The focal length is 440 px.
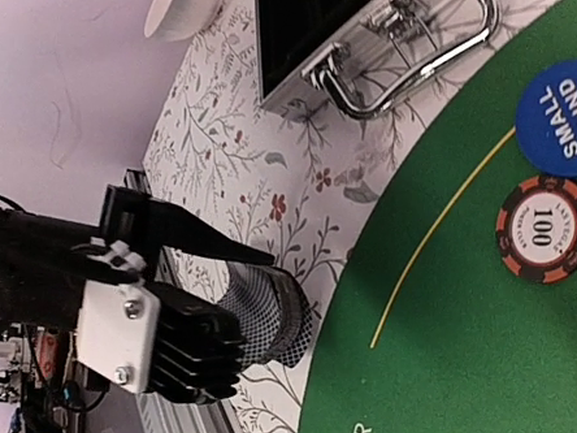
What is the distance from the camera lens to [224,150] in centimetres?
38.1

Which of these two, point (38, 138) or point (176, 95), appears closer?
point (176, 95)

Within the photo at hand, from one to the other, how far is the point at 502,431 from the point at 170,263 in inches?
14.12

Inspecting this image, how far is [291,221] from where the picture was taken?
0.28m

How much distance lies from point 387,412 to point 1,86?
0.62 meters

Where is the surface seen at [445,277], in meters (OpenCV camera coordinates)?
(0.065, 0.025, 0.175)

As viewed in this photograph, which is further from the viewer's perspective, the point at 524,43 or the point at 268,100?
the point at 268,100

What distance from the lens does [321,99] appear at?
0.27m

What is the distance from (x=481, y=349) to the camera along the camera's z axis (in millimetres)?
154

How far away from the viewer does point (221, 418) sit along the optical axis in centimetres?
32.3

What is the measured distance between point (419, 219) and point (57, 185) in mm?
609

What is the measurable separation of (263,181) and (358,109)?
0.351 feet

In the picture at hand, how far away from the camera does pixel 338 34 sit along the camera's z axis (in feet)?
0.72

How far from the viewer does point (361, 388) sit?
0.20m

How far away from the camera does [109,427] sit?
0.55 m

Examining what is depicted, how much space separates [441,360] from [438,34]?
159 mm

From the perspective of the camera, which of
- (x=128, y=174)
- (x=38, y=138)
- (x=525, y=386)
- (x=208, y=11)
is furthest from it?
(x=128, y=174)

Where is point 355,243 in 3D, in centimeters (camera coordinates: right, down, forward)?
(3.5, 1.4, 22.7)

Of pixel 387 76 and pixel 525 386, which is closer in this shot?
pixel 525 386

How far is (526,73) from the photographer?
0.16 m

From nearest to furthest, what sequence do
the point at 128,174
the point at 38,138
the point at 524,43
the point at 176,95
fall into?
the point at 524,43 → the point at 176,95 → the point at 38,138 → the point at 128,174

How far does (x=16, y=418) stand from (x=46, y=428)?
467 mm

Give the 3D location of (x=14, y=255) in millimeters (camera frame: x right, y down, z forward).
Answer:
(-123, 15, 173)
